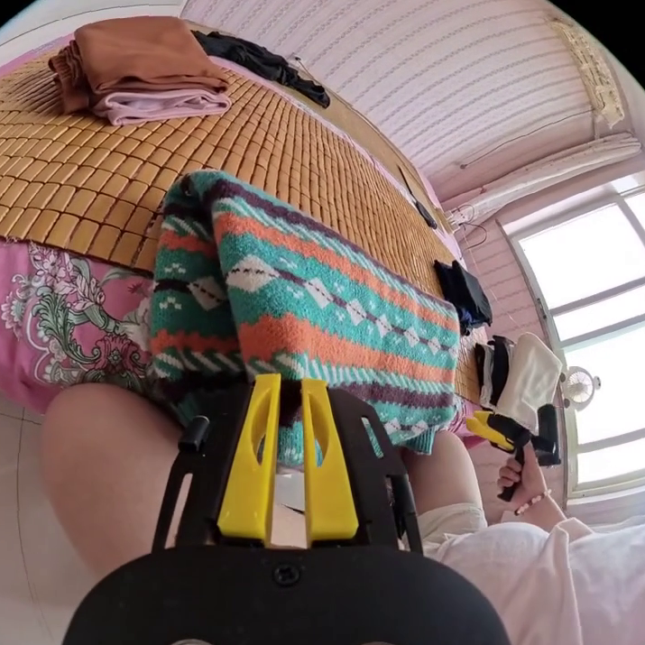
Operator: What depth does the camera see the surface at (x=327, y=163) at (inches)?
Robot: 22 in
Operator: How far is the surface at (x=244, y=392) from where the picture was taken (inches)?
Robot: 4 in
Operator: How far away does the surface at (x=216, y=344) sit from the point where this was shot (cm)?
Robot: 18 cm
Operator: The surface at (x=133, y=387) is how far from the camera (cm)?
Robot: 16 cm
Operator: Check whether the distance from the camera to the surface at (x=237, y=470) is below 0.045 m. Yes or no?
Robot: no
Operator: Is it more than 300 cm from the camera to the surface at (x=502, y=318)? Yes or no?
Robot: no
